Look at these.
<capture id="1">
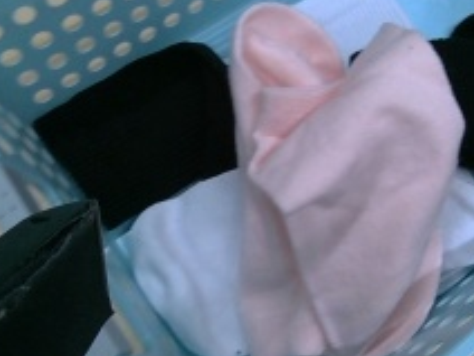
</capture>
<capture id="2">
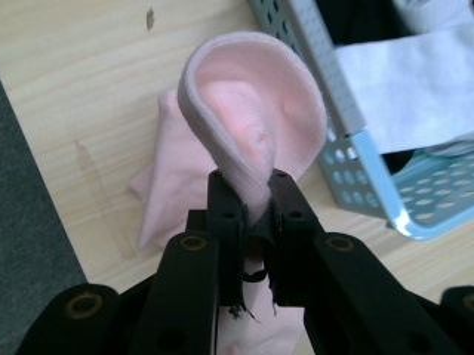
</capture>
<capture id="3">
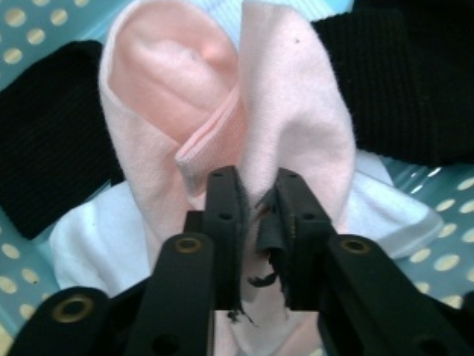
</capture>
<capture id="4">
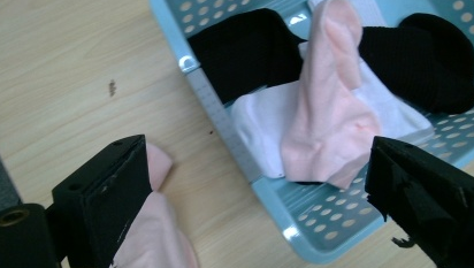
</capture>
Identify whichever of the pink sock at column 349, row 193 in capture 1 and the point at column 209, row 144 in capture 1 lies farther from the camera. the point at column 209, row 144 in capture 1
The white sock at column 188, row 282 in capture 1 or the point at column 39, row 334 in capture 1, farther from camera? the white sock at column 188, row 282 in capture 1
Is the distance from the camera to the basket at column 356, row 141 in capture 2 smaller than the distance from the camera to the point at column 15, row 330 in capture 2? yes
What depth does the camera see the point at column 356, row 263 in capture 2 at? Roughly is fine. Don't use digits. seven centimetres
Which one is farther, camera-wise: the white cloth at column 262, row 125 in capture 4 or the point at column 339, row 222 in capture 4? the white cloth at column 262, row 125 in capture 4
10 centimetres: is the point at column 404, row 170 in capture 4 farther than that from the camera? no
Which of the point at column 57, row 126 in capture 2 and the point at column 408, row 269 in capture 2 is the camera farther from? the point at column 408, row 269 in capture 2
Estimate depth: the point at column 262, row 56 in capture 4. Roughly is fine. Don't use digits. twenty-four centimetres
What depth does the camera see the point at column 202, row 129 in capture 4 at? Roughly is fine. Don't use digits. twenty-four centimetres
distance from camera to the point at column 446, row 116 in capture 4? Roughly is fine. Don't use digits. twenty-five centimetres
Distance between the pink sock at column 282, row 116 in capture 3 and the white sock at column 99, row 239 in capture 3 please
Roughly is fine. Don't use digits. twelve centimetres
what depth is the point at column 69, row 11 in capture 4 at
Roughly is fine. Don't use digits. twenty-four centimetres
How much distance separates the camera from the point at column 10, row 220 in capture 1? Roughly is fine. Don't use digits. seventeen centimetres
